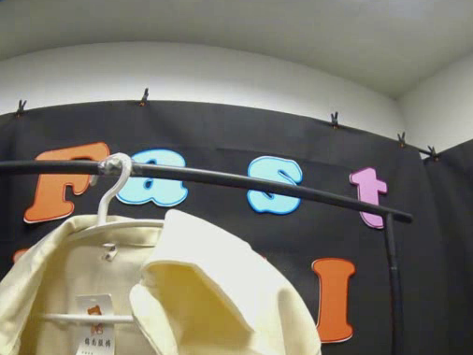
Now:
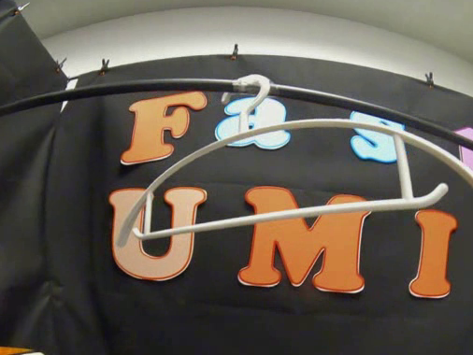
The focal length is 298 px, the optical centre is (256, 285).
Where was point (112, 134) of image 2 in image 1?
[17, 190]
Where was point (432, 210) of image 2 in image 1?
[328, 258]
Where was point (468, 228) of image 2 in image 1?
[364, 273]
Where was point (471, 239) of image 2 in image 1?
[372, 280]
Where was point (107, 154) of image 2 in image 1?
[12, 211]
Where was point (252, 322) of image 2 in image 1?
out of view
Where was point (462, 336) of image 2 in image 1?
out of view
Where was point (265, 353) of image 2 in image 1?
out of view
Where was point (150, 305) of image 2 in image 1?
out of view
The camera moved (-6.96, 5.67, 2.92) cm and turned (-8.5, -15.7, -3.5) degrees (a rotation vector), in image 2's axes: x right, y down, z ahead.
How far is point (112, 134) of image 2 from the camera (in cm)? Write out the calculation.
Same point in image 1: (17, 190)
Lens distortion: too large to triangulate
Estimated depth ≈ 80.9 cm
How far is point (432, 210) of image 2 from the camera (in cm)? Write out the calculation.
Same point in image 1: (328, 258)
Lens distortion: too large to triangulate
Estimated depth ≈ 88.5 cm
